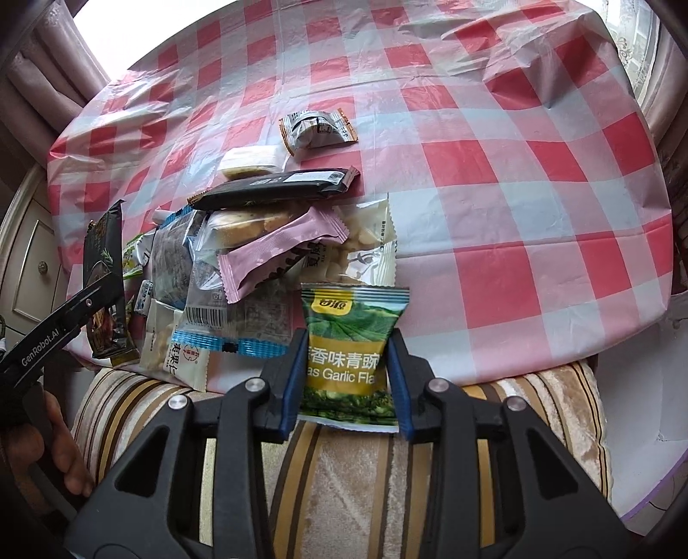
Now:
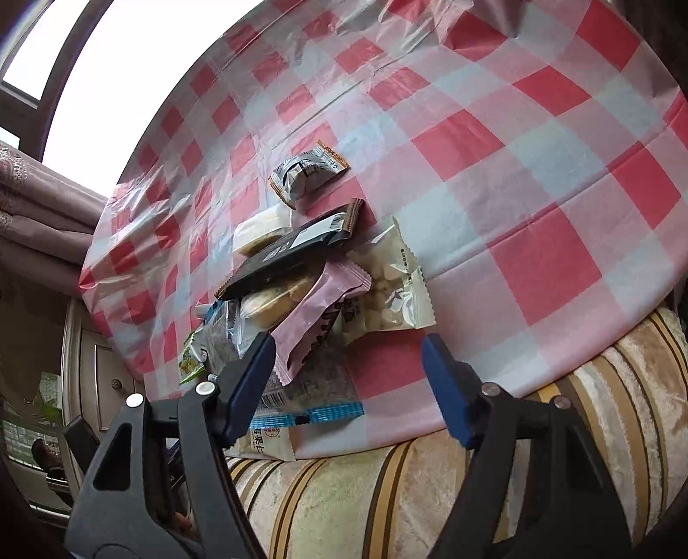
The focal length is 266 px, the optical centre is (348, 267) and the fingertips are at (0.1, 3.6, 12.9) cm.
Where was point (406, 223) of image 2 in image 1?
[391, 206]
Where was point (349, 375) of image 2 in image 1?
[290, 318]
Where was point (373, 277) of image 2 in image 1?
[349, 234]
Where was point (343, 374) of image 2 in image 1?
[285, 315]
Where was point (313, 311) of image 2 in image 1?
[287, 241]
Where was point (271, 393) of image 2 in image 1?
[212, 308]
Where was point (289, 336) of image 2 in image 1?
[252, 257]
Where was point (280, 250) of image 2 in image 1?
[271, 181]
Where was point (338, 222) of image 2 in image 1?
[336, 177]
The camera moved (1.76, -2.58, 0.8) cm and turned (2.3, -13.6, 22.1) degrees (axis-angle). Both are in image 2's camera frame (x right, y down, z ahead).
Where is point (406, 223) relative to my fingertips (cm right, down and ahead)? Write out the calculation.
Match in image 1: (391, 206)
Lens distortion: small
With the camera's turn undone = (391, 206) rotated by (-2.3, 13.6, -22.1) degrees = (431, 189)
Parallax in y = 189 - 223 = -34 px
Pixels from centre = 189 - 267 = -78 px
Depth = (focal length × move down - pixels from centre × move ahead) / parallax = (266 × (-2.58) - (-78) × 0.8) / (-34) = (-686.28 - (-62.4)) / (-34) = -623.88 / (-34) = 18.3 cm
Right of the camera ≈ 4.1 cm
Down from the camera ≈ -3.2 cm
Offset = (right, down, depth) - fingertips = (4.1, -3.2, 18.3) - (0.1, 3.6, 12.9) = (4.0, -6.8, 5.4) cm
Between the fingers? no
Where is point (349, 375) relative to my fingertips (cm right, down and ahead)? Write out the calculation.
Match in image 1: (290, 318)
Lens distortion: too large to triangulate
Depth by eye ≈ 16.5 cm
Right of the camera ≈ 0.1 cm
Down from the camera ≈ 7.1 cm
Offset = (right, down, depth) - fingertips = (0.1, 7.1, 16.5) - (0.1, 3.6, 12.9) = (0.0, 3.5, 3.6) cm
Between the fingers? no
